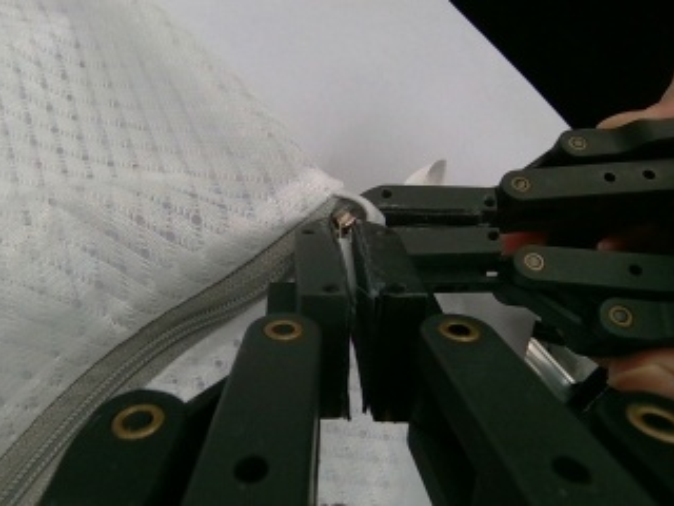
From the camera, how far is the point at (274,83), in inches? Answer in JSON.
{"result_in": 8.2}
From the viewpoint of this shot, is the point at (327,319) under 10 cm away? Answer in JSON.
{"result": true}
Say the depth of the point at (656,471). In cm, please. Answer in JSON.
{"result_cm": 5.2}
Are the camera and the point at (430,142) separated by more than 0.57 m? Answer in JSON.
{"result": false}
